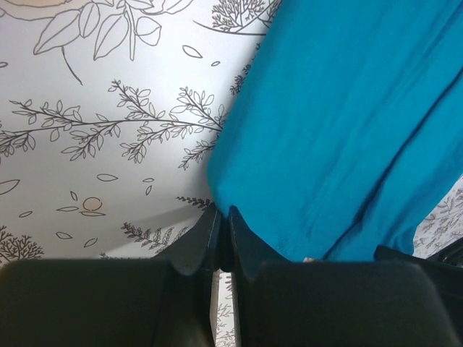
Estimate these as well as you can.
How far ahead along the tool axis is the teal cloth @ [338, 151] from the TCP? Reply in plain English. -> Approximately 4.1 cm.
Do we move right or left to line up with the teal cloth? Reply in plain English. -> The answer is right.
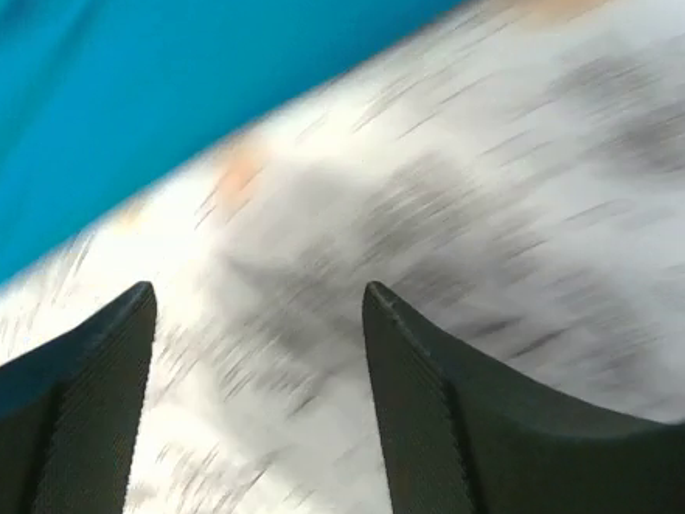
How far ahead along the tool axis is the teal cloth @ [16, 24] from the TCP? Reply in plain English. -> Approximately 8.9 cm.
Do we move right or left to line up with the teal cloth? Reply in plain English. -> The answer is left.
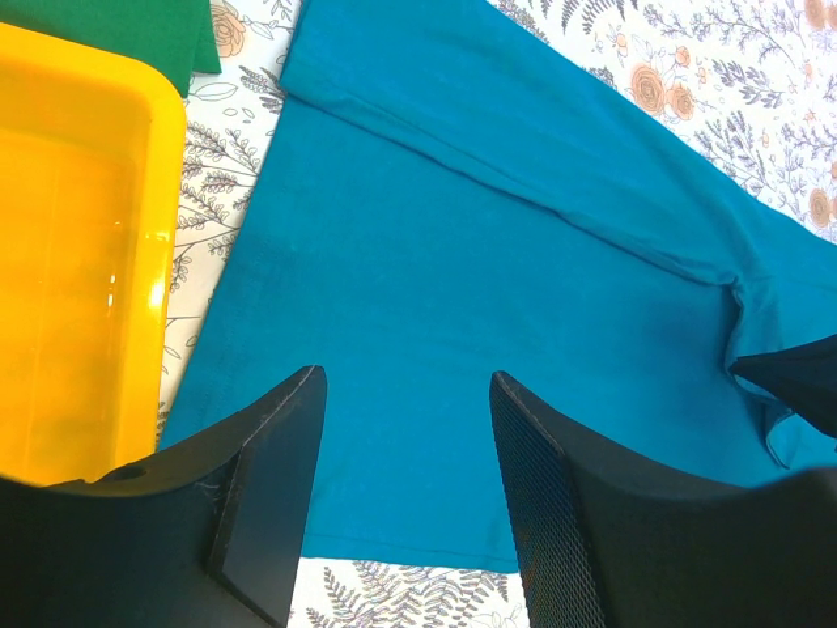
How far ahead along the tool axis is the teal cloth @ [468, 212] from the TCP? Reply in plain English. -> Approximately 16.7 cm.
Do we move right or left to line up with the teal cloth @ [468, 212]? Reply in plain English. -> The answer is right.
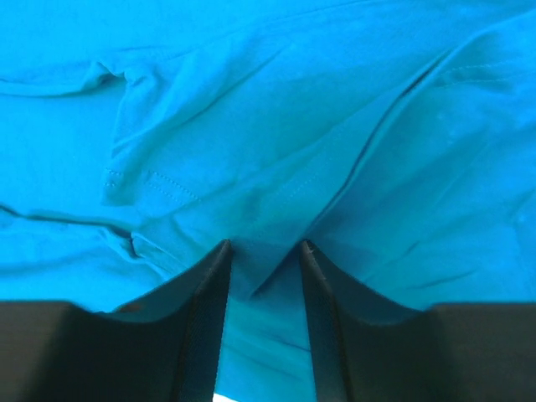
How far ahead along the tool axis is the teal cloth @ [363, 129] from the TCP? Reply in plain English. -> Approximately 3.1 cm.
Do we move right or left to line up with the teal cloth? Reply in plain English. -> The answer is right.
